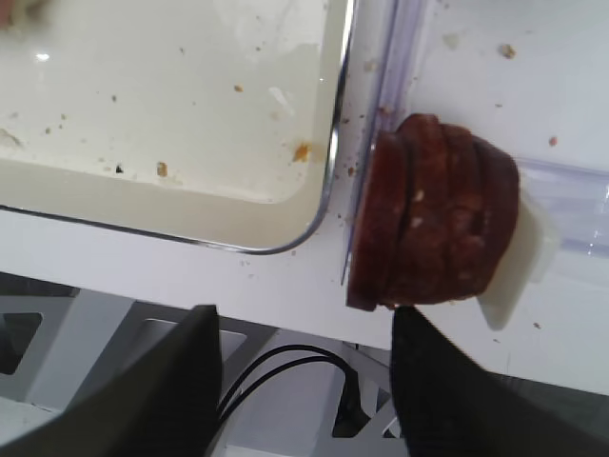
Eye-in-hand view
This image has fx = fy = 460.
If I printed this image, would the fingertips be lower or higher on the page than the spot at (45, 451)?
higher
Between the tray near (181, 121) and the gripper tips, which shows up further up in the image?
the tray near (181, 121)
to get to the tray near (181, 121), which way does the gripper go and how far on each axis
5.0 centimeters left; 4.0 centimeters up; 9.2 centimeters forward
